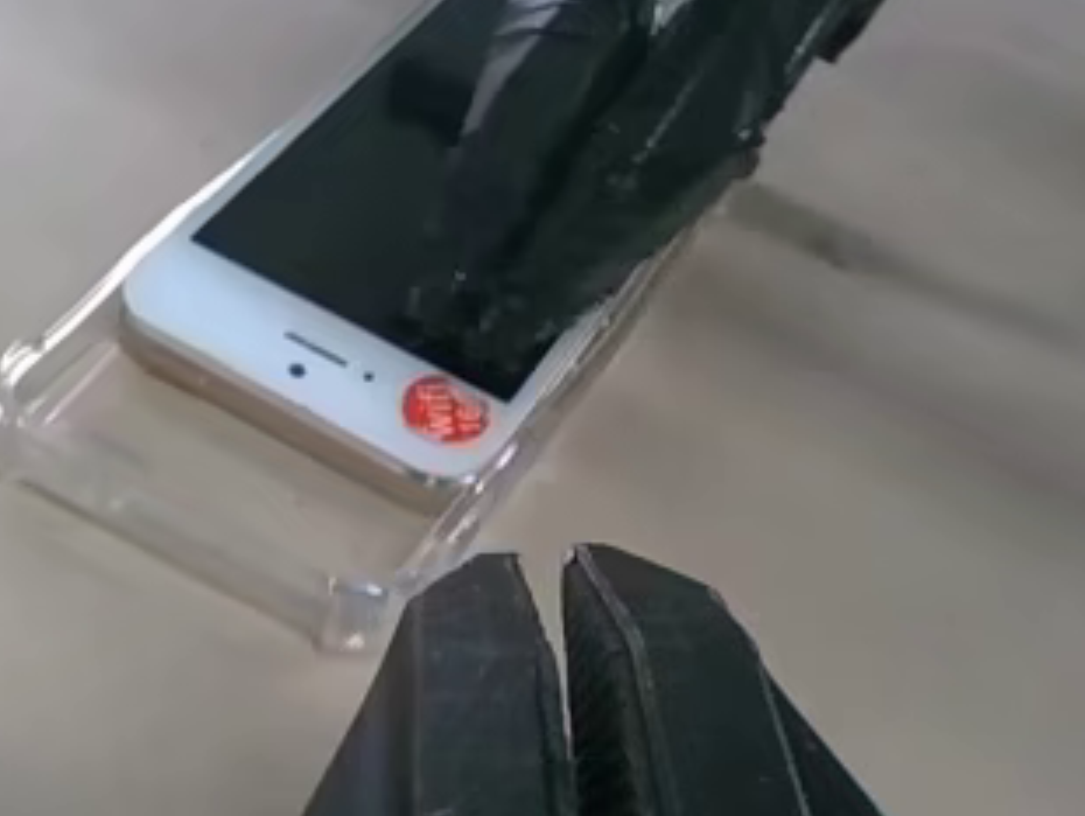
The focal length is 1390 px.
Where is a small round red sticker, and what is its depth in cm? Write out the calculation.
Position in the image: (442, 415)
Opposite edges: (408, 393), (483, 431)
Span in pixels = √((483 - 408)² + (431 - 393)²) = 84 px
Real span ≈ 1.1 cm
Depth = focal length · real span / span in pixels = 1390 · 1.1 / 84 = 18.2 cm
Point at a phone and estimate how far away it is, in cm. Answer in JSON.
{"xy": [264, 302], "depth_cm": 18.3}
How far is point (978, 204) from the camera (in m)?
0.239
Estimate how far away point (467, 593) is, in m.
0.085
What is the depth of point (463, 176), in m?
0.168
